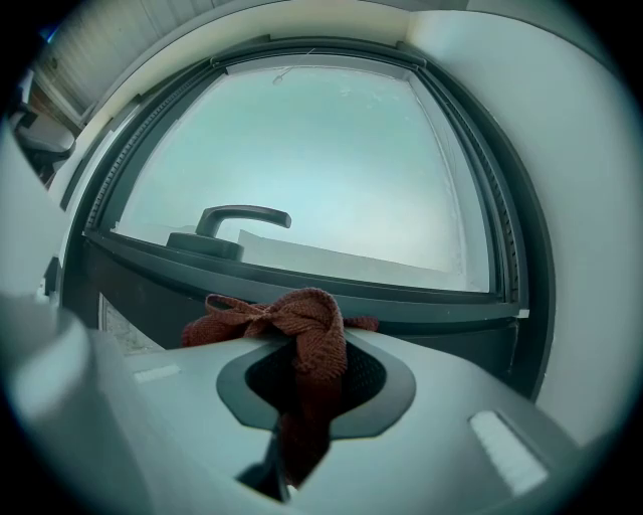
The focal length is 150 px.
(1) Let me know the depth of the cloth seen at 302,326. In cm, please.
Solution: approx. 8.4 cm
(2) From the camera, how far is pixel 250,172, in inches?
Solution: approx. 8.7 in
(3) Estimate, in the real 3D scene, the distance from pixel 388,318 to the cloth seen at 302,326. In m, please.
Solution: approx. 0.063 m
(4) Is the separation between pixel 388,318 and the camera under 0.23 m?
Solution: yep
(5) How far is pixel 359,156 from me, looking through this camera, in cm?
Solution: approx. 23.1 cm
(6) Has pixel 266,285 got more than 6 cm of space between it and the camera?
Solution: yep
